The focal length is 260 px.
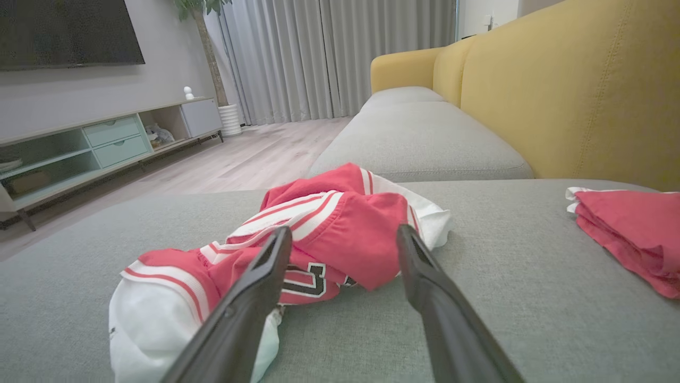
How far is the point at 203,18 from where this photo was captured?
2787 millimetres

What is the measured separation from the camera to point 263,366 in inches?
7.09

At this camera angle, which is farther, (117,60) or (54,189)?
(117,60)

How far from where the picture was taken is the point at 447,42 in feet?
9.97

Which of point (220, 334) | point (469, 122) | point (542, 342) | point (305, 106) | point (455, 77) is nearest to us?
point (220, 334)

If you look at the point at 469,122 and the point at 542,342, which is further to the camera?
the point at 469,122

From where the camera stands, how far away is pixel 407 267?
88 millimetres

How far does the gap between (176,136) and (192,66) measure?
3.292 feet

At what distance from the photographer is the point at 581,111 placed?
18.73 inches

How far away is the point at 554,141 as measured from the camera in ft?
1.79

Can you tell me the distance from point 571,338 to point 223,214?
0.42 metres

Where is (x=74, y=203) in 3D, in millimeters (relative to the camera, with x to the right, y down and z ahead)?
(-1839, -66, 1738)

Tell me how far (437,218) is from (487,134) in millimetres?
632

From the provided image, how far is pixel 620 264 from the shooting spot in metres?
0.23

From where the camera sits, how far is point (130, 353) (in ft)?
0.51

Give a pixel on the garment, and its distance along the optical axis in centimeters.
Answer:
[319, 234], 18.6 centimeters

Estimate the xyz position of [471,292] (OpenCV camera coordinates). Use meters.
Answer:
(0.109, 0.067, 0.217)

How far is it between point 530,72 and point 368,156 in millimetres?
459
